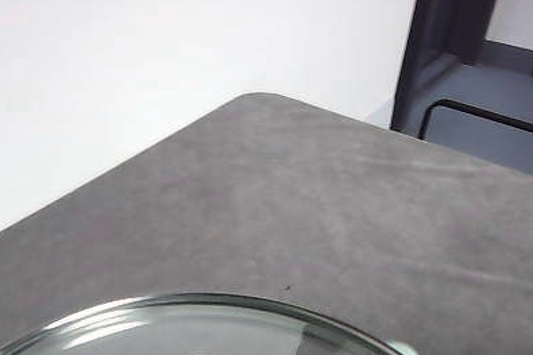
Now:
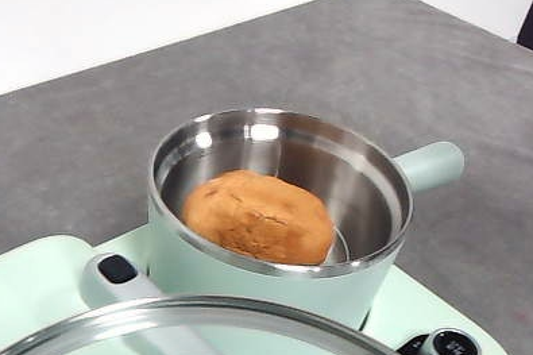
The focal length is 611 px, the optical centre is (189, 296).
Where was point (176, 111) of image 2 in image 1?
[73, 292]
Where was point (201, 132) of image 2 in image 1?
out of view
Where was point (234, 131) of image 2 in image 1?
out of view
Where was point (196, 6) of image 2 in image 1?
[74, 158]
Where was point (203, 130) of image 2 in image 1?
out of view
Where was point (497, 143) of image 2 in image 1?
[422, 264]
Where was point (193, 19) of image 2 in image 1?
[74, 171]
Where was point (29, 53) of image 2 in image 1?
out of view
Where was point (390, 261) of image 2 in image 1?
out of view
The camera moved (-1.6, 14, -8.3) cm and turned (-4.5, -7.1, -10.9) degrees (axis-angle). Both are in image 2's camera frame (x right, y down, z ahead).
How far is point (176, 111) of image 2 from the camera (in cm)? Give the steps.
Match in image 1: (73, 292)
Lens distortion: small
Without the rotation = (73, 292) rotated by (4.5, 7.1, 10.9) degrees = (157, 230)
Disparity in y = 230 - 111 = 119 px
Pixels from centre = 230 - 296 = -66 px
Depth = (focal length * move down - pixels from centre * move ahead) / disparity = (611 * 14 - (-66) * (-8.3)) / 119 = (8554 - 547.8) / 119 = 8006.2 / 119 = 67.3 cm
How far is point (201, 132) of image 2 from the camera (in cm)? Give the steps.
Match in image 1: out of view, so can't triangulate
Depth ~ 40.5 cm
